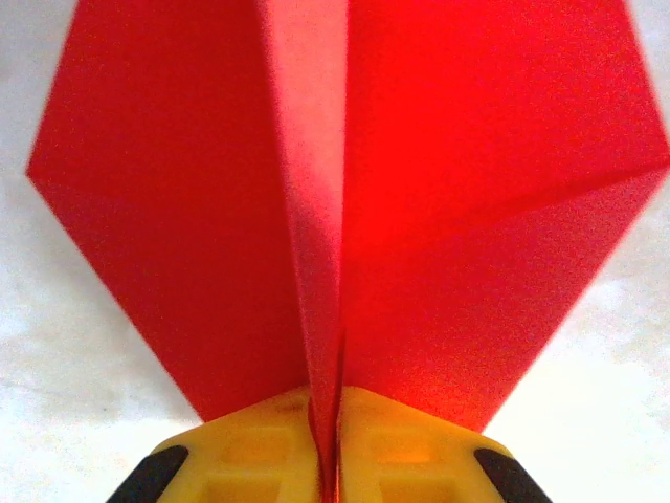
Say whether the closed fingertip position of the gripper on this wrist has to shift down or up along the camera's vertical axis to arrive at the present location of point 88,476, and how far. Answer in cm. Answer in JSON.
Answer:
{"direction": "down", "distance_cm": 2.1}

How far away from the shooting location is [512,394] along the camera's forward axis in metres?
0.102

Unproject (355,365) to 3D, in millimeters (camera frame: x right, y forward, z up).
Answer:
(5, 80, -21)

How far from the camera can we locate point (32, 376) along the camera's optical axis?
9.5 centimetres

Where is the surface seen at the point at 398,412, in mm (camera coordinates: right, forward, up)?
(13, 75, -29)

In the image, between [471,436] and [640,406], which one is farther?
[640,406]

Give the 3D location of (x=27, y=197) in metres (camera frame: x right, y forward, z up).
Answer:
(-0.063, 0.085, 0.012)

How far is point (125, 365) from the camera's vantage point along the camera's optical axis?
0.095 m

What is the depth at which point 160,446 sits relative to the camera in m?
0.065

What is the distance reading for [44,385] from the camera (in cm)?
9.6

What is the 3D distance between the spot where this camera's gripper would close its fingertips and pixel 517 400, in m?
0.048

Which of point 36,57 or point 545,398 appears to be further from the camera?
point 545,398

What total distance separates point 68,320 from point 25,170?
33 millimetres

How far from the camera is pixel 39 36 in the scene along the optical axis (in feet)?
0.255

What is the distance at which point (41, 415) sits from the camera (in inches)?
3.84

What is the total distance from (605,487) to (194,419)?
0.364 ft

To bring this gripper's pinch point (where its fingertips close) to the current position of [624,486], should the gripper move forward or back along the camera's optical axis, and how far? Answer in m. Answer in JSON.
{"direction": "forward", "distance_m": 0.017}

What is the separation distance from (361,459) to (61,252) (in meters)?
0.075

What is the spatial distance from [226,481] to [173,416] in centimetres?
4.8

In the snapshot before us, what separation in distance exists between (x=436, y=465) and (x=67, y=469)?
9.4cm

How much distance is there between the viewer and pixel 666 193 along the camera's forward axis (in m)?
0.091

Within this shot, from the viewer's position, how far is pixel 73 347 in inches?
3.68

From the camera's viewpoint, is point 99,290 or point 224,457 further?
point 99,290

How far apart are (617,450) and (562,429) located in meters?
0.017

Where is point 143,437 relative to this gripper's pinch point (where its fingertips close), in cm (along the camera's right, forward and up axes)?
(-4.6, 0.6, -1.0)
